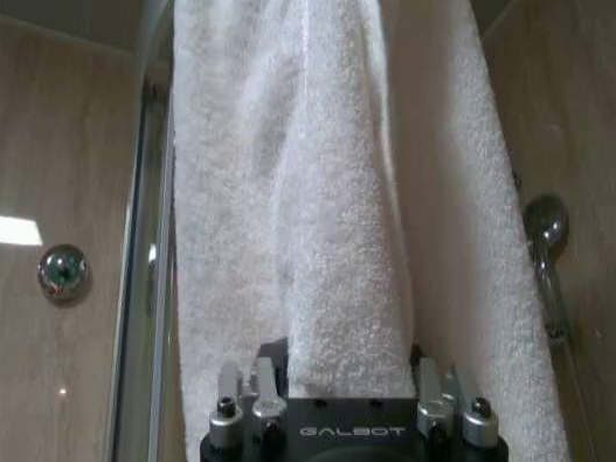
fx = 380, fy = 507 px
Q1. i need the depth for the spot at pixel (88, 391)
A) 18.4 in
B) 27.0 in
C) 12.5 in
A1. B

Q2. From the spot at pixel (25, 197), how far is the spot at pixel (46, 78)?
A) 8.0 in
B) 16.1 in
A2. A

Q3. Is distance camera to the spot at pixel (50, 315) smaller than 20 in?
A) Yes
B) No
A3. B

